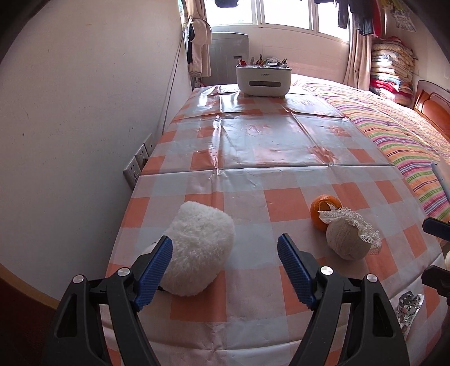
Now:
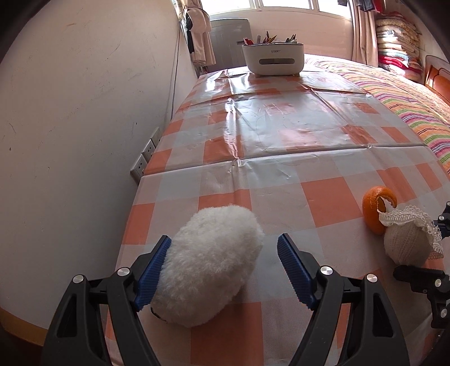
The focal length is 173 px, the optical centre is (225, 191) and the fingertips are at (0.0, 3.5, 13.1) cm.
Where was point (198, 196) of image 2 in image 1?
[184, 194]
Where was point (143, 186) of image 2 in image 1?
[140, 183]
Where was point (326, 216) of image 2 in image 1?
[280, 215]
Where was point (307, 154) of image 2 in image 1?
[273, 169]
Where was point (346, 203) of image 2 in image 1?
[299, 207]
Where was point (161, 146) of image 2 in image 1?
[156, 152]
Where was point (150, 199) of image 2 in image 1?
[146, 194]
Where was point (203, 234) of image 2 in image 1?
[188, 226]
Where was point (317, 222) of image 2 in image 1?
[272, 219]
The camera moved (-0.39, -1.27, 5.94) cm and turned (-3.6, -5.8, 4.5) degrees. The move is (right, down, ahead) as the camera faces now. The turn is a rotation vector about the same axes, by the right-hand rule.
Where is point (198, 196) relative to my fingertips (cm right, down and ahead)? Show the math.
Match in image 1: (184, 194)
Lens distortion: small
Corrected for the turn = (184, 194) rotated by (3.6, 5.8, -4.5) degrees = (202, 186)
Parallax in y = 186 - 196 = -10 px
Pixels from centre = 186 - 191 = -5 px
Depth = (focal length * move down - pixels from centre * move ahead) / parallax = (173 * (-1.27) - (-5) * 5.94) / (-10) = (-219.71 - (-29.7)) / (-10) = -190.01 / (-10) = 19.0 cm
Right of the camera = (x - centre x) * depth / focal length = (198 - 225) * 19.0 / 173 = -3.0 cm
Down from the camera = (y - centre y) * depth / focal length = (196 - 191) * 19.0 / 173 = 0.5 cm
From the fingertips = (right, down, depth) - fingertips = (-3.0, 0.5, 19.0) - (0.0, 3.5, 13.1) = (-3.0, -3.0, 5.9) cm
Between the fingers? no
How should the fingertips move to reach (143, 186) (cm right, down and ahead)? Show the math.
Match in image 1: (140, 183)
Lens distortion: too large to triangulate
Estimated depth ~ 22.3 cm
Right of the camera ~ -11.4 cm
Down from the camera ~ -0.7 cm
From the fingertips = (right, down, depth) - fingertips = (-11.4, -0.7, 22.3) - (0.0, 3.5, 13.1) = (-11.4, -4.2, 9.2) cm
Between the fingers? no
